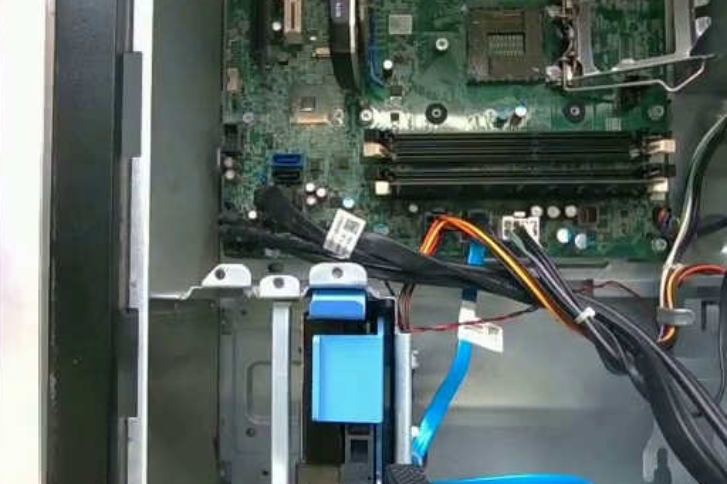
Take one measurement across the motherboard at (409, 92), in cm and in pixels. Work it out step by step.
Actual span ~ 24.2 cm
Edges: (223, 92), (666, 92)
Span in pixels = 666 - 223 = 443 px
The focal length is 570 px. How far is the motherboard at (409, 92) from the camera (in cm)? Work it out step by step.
Depth = focal length * actual span / span in pixels = 570 * 24.2 / 443 = 31.1 cm
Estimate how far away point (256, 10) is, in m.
0.315
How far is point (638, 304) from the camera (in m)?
0.304
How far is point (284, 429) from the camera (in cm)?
17.3
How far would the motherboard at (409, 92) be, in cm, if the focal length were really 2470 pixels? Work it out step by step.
Depth = focal length * actual span / span in pixels = 2470 * 24.2 / 443 = 134.9 cm
